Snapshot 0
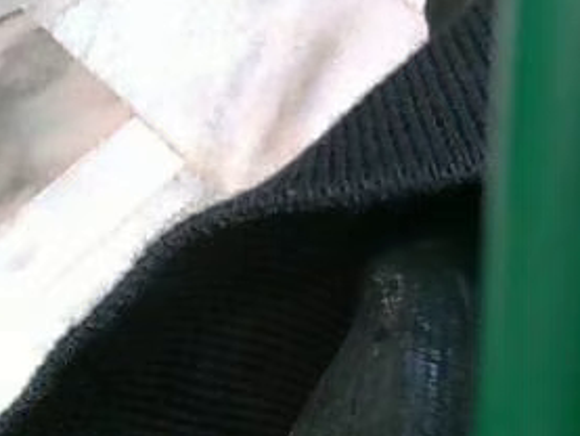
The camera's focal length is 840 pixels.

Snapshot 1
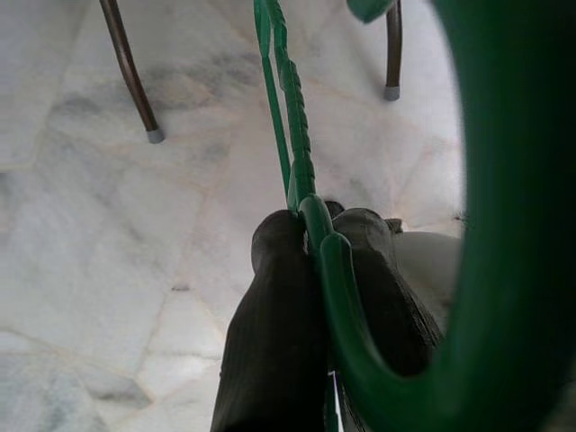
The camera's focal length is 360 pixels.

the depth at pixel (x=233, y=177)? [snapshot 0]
99.1 cm.
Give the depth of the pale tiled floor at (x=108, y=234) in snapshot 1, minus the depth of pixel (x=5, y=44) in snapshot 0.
-58.2 cm.
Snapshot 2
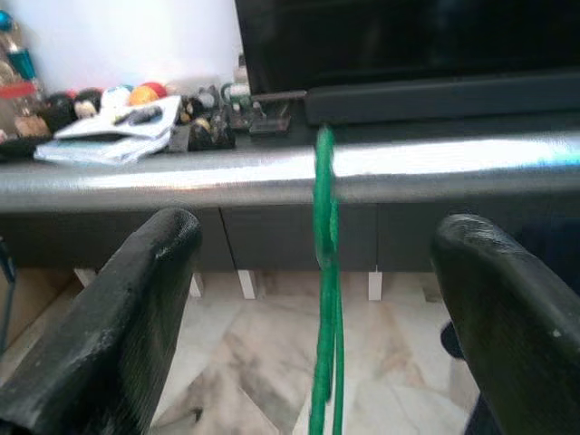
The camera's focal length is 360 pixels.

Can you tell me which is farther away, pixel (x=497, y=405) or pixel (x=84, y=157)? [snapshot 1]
Pixel (x=84, y=157).
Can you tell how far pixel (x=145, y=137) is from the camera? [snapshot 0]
105.9 cm.
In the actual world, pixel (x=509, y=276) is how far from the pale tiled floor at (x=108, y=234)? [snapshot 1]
65.7 cm.
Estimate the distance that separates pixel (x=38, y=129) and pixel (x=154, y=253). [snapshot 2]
123.4 cm.
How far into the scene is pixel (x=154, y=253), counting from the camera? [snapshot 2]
7.4 cm.
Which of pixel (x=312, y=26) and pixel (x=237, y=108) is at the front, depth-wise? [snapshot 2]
Pixel (x=312, y=26).
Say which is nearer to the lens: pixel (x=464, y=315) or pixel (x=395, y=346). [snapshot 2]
Pixel (x=464, y=315).
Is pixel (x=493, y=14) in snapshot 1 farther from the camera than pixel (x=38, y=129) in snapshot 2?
No.
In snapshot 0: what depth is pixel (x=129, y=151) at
106.2 cm.
